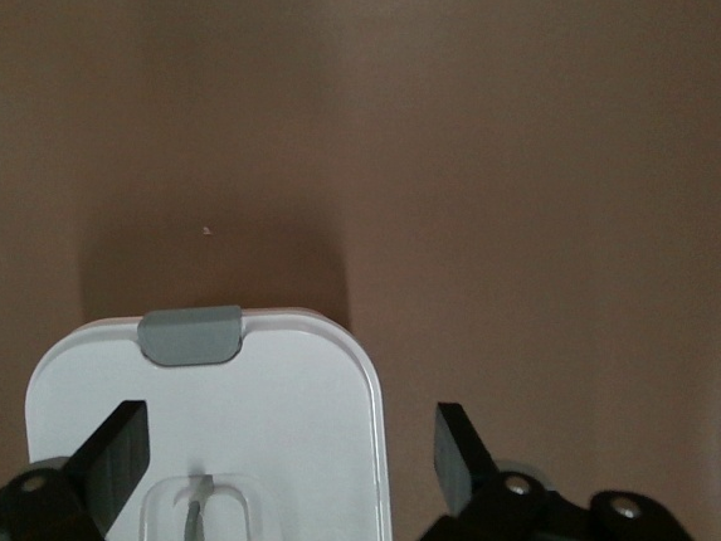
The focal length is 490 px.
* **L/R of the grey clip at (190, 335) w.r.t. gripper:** Left
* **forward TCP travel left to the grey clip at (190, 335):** 13.8cm
